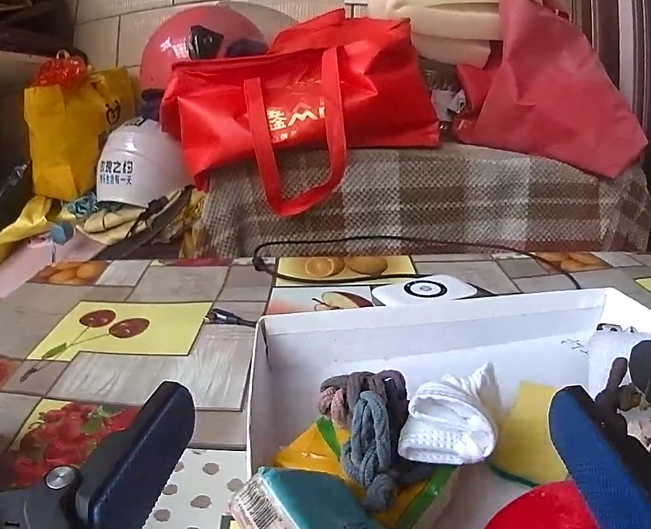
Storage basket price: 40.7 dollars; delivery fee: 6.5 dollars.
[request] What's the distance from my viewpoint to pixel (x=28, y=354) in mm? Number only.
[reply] 307
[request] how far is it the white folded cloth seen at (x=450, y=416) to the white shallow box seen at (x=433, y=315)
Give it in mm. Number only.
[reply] 144
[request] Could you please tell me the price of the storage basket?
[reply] The storage basket costs 40.7 dollars.
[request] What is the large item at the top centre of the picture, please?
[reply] It is a red bag with handles and gold markings on it.
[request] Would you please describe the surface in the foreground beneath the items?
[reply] A table with a patterned, fruit-print covering
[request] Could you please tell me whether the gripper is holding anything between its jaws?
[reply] No, the gripper's jaws are open and not holding anything.
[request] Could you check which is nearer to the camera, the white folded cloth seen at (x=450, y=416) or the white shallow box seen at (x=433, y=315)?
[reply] white folded cloth
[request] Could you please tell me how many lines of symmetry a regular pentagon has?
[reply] Five lines of symmetry
